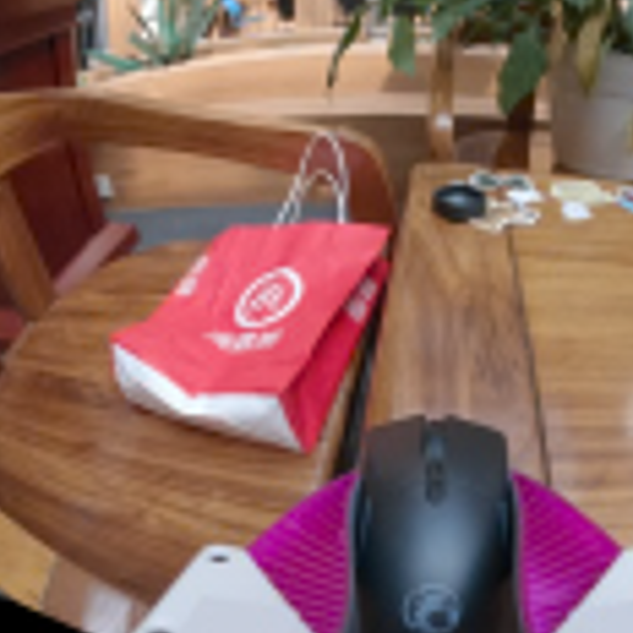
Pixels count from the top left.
In the real scene, the spot at pixel x=341, y=215 and the spot at pixel x=619, y=461 are separated by 0.48m, point to point.
Comparing the spot at pixel x=111, y=592 with the spot at pixel x=390, y=357, the object at greater depth is the spot at pixel x=111, y=592.
From the lens, the spot at pixel x=341, y=215 is about 0.61m away.
Taking depth into account, the spot at pixel x=231, y=84 and the spot at pixel x=619, y=357 are 1.89m apart.
For the spot at pixel x=177, y=335 versus the spot at pixel x=619, y=461, closer to the camera is the spot at pixel x=619, y=461.
The distance from the spot at pixel x=177, y=335 to the spot at pixel x=111, y=592 is 0.27m.
